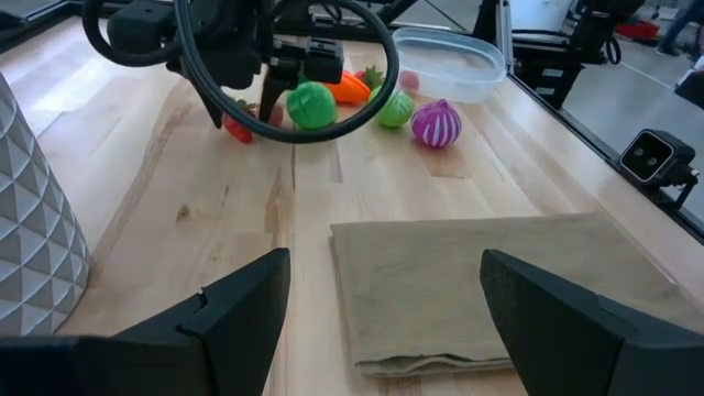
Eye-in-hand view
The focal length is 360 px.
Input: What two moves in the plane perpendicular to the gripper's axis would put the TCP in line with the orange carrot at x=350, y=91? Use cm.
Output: Left 1.7 cm, up 3.3 cm
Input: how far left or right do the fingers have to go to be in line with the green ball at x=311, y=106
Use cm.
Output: Left 5.5 cm
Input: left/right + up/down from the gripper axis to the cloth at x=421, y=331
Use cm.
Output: Right 2.9 cm, down 9.0 cm
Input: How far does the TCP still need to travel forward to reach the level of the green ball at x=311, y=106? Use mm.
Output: 272 mm
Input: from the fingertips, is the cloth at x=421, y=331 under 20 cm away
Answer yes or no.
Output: Yes
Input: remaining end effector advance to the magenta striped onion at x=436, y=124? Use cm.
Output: 27.2 cm
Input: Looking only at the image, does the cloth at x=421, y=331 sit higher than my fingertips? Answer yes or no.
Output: No
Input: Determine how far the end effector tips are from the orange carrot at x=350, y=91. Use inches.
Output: 13.7 in
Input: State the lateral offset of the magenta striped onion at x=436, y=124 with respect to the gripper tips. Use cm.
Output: Right 7.2 cm
